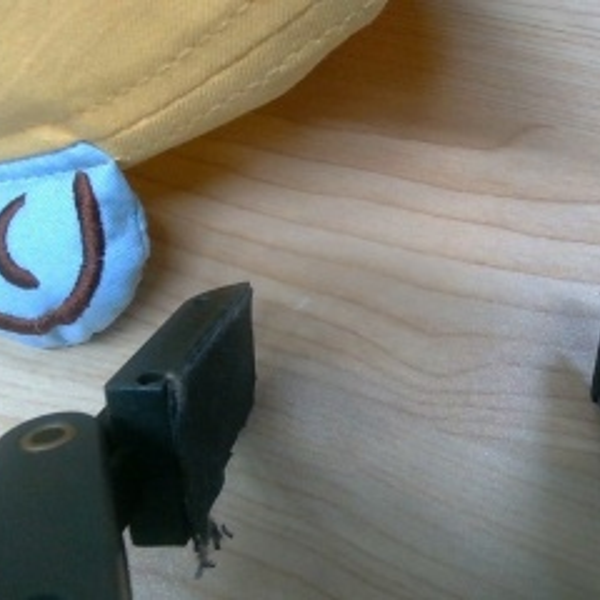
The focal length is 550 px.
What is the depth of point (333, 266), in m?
0.121
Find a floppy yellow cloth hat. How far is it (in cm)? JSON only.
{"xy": [28, 93], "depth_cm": 9.4}
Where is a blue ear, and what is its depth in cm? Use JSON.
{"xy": [43, 231], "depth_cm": 9.8}
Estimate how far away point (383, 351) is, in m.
0.111
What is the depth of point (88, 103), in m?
0.095
